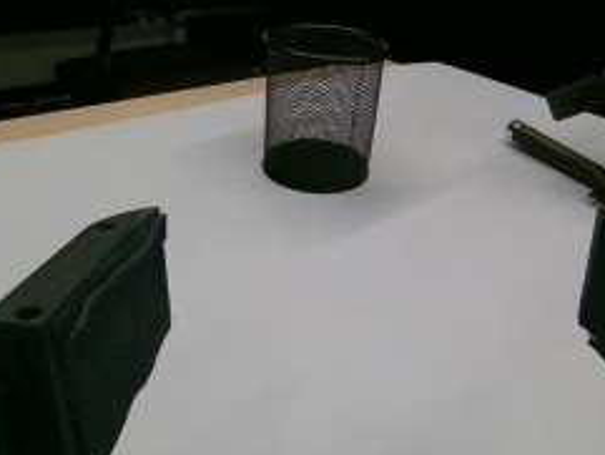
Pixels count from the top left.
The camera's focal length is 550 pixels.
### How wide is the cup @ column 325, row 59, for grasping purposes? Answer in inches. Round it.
3 in

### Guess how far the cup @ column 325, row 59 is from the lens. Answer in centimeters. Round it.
34 cm

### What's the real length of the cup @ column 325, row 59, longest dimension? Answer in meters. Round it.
0.13 m

